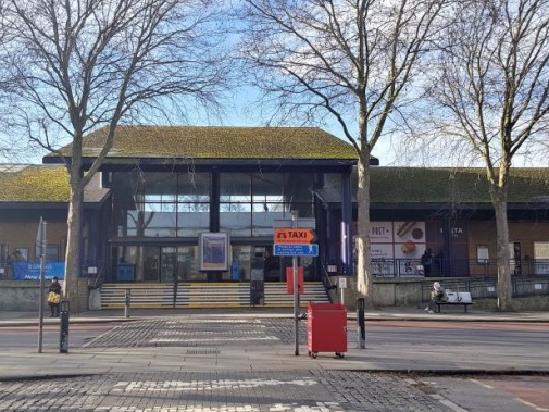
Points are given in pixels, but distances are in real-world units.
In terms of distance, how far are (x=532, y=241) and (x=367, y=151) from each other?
16.7 meters

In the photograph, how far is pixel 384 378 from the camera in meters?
11.4

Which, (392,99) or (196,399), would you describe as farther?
(392,99)

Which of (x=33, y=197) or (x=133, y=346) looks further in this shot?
(x=33, y=197)

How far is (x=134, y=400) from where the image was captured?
9.40 m

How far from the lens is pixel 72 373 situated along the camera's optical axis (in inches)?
467

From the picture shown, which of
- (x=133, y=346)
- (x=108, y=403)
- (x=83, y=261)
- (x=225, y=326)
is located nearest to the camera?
(x=108, y=403)

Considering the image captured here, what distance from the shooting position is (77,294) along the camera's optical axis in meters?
29.0

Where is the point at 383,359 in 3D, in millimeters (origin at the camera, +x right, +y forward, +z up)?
(2275, 13510, -3206)

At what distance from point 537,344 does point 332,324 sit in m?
6.54

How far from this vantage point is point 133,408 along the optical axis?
29.0 ft

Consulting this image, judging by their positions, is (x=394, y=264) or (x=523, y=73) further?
(x=394, y=264)

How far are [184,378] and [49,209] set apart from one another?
26.6m

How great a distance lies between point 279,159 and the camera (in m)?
33.4

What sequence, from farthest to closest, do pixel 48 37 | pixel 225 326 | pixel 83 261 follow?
pixel 83 261
pixel 48 37
pixel 225 326

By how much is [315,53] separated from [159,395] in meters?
19.7

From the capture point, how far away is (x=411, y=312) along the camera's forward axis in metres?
28.0

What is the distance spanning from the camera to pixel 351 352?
47.9 feet

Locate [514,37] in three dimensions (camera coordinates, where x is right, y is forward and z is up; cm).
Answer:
(1021, 2720, 716)

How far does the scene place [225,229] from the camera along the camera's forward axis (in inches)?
1446

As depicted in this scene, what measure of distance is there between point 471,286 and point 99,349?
69.4 ft

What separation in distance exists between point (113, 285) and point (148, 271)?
4002mm

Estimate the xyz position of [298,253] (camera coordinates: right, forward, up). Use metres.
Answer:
(0.52, 14.06, -1.04)
